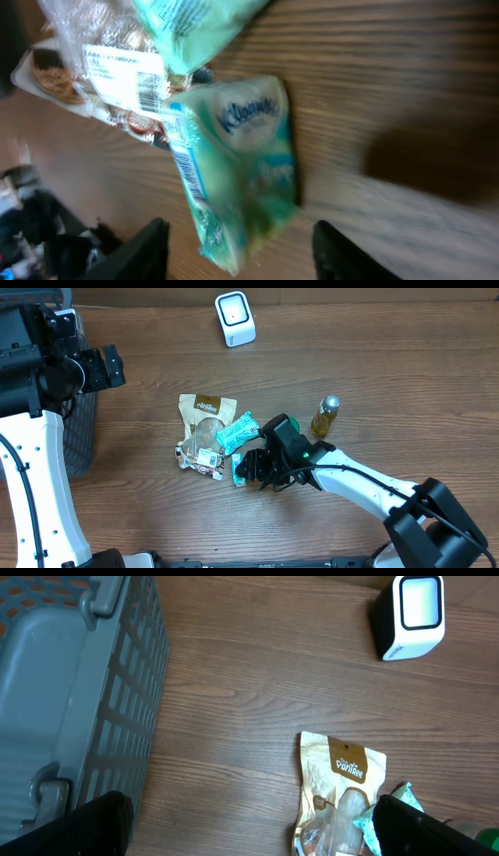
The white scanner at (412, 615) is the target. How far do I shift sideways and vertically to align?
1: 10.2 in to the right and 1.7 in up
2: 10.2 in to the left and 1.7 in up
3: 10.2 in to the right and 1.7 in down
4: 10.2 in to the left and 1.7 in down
1
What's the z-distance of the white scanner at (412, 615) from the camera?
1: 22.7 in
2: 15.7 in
2
